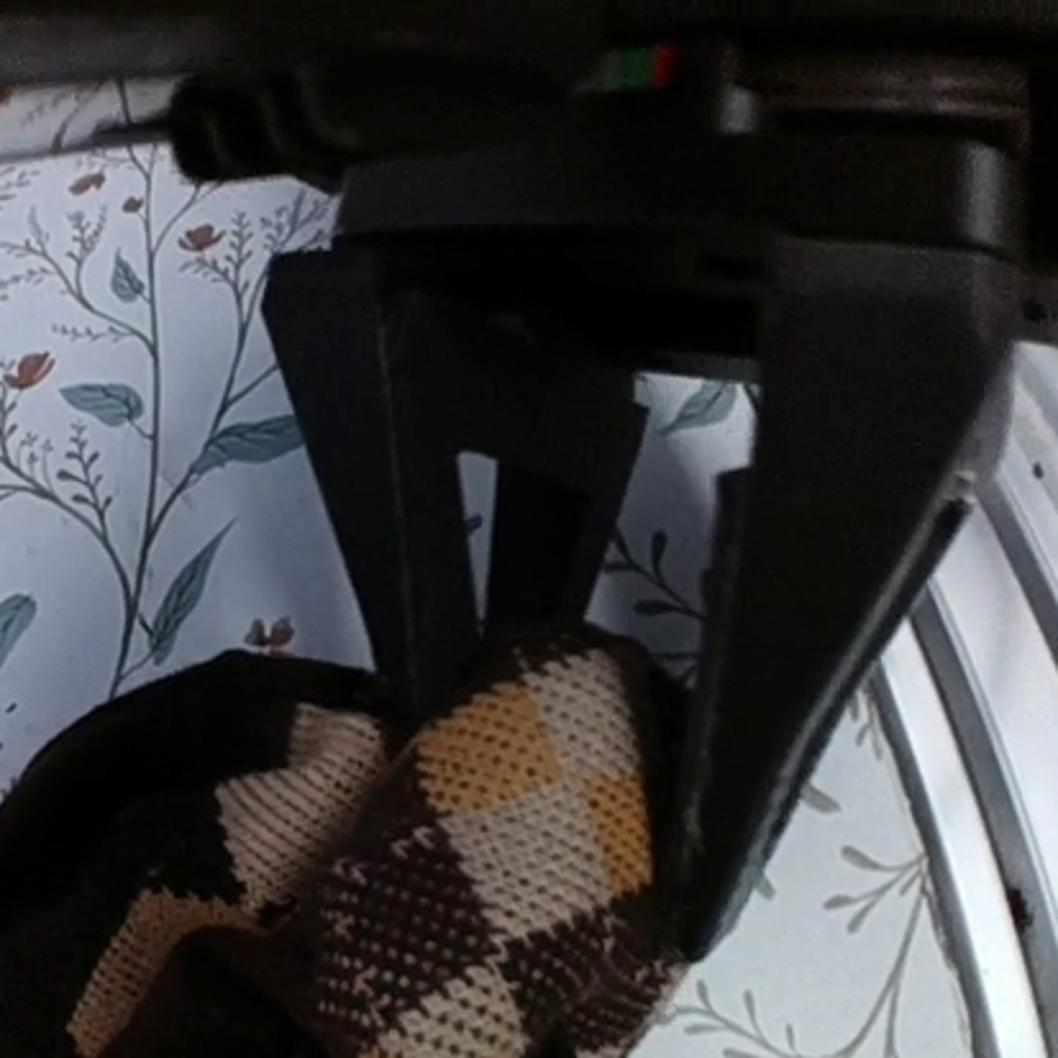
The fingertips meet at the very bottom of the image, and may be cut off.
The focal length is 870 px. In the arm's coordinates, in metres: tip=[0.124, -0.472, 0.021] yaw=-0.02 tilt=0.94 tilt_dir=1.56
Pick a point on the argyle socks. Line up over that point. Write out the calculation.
Argyle socks: pixel (480, 897)
Going straight down, the gripper lands at: (440, 1043)
Gap right in the picture ≈ 0.005 m
Gap up in the picture ≈ 0.014 m
Picture right, in the arm's axes = (cos(yaw), sin(yaw)) = (cos(-0.02), sin(-0.02)) = (1.000, -0.020)
Picture up, in the arm's axes = (-sin(yaw), cos(yaw)) = (0.020, 1.000)
Move = gap right × picture right + gap up × picture up = 0.005 × (1.000, -0.020) + 0.014 × (0.020, 1.000) = (0.005, 0.014) m
New position = tip + move = (0.124, -0.472) + (0.005, 0.014) = (0.129, -0.458) m
Length of the move = √(0.005² + 0.014²) = 0.015 m
Already lined up (within 0.02 m)? 0.015 < 0.02, so yes
